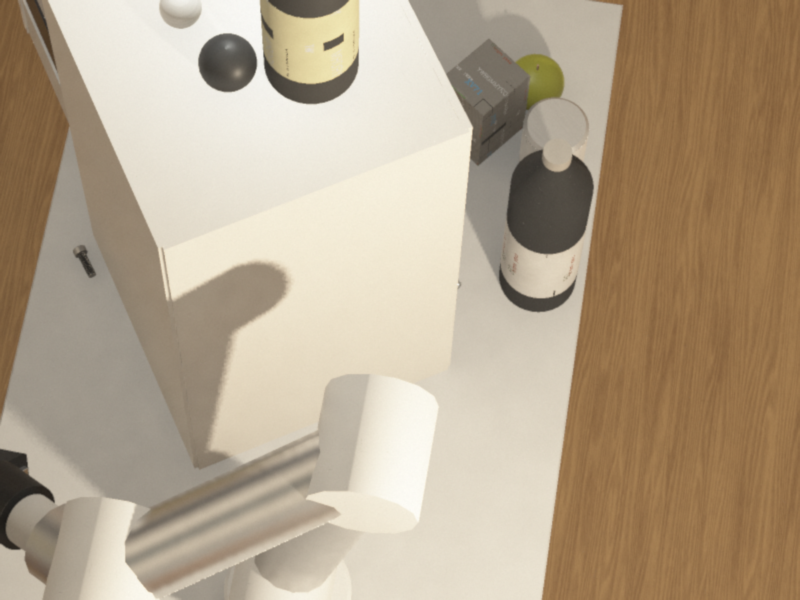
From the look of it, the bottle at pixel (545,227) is 2.64 m from the camera.
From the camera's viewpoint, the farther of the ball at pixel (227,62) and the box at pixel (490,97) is the box.
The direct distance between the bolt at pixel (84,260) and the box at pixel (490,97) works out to 0.49 m.
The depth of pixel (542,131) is 2.81 m.
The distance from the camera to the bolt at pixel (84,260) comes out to 2.85 m.
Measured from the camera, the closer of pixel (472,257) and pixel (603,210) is pixel (472,257).
